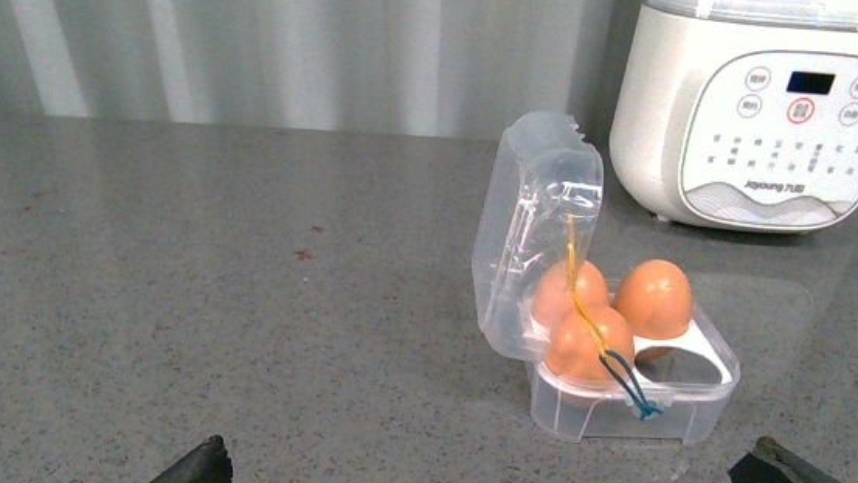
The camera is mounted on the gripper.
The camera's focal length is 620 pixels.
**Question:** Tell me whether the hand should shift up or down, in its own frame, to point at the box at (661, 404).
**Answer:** down

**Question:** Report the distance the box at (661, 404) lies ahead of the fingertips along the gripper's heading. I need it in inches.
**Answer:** 6.1

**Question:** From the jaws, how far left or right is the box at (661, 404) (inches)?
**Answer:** right 4.0

